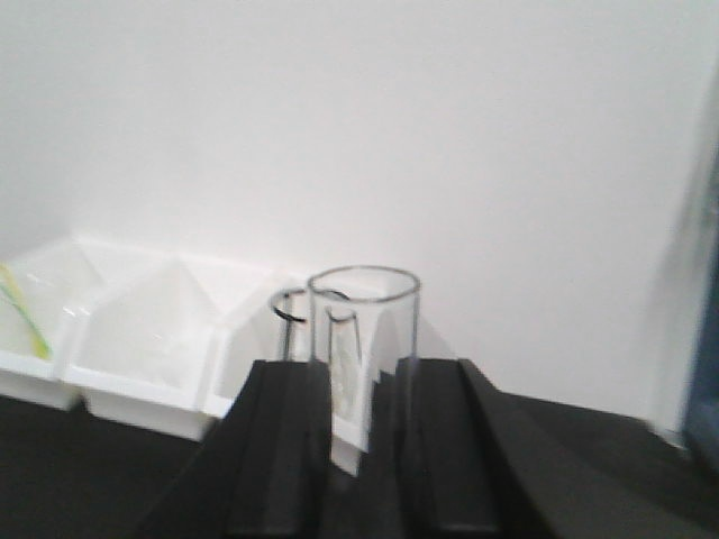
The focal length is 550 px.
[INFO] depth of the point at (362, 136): 26 inches
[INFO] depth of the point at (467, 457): 3 inches
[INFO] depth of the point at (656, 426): 26 inches
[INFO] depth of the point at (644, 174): 24 inches
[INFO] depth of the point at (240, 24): 26 inches
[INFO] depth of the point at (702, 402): 25 inches
